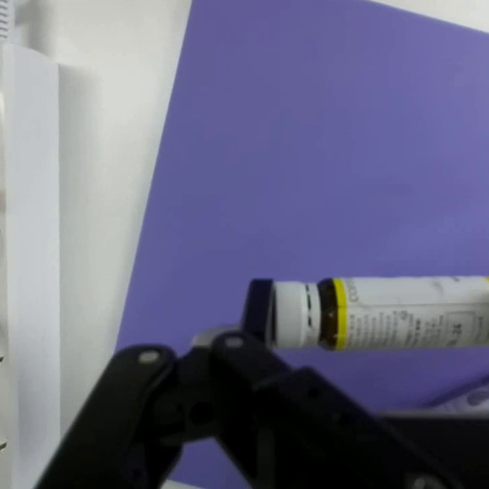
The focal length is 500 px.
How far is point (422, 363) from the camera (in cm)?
26.2
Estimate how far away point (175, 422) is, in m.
0.113
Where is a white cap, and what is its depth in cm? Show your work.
Position in the image: (297, 297)
Edge pixels: (296, 347), (298, 281)
Size in pixels = sqrt((298 - 296)^2 + (347 - 281)^2) = 66 px
Physical size ≈ 2.1 cm
Depth = focal length * physical size / size in pixels = 500 * 2.1 / 66 = 15.9 cm
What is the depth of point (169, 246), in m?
0.255
